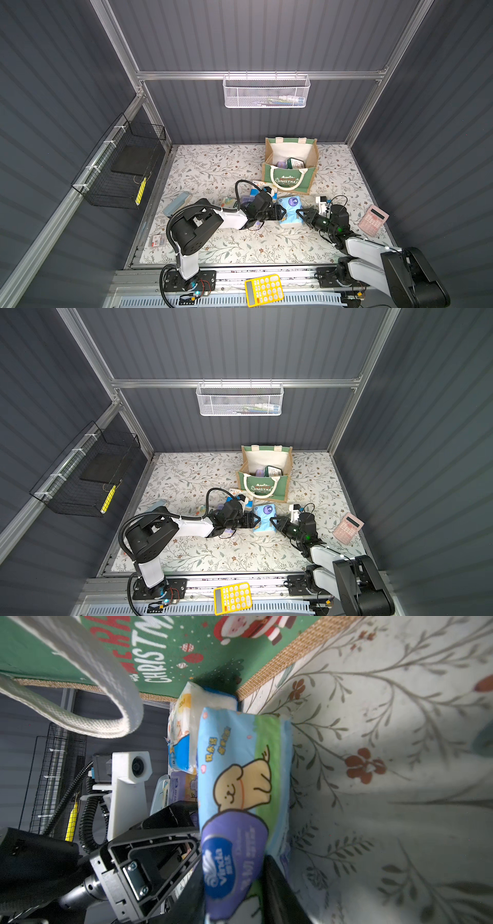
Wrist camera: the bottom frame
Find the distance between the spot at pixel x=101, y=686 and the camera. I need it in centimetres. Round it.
About 9 cm.
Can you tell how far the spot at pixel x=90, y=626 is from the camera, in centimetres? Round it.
About 11 cm.
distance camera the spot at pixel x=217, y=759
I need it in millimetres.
About 76 mm.
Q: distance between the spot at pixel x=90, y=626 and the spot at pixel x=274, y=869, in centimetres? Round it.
About 17 cm.
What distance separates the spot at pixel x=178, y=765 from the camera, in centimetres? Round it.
About 20 cm.
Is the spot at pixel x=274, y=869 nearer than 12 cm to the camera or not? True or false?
True.
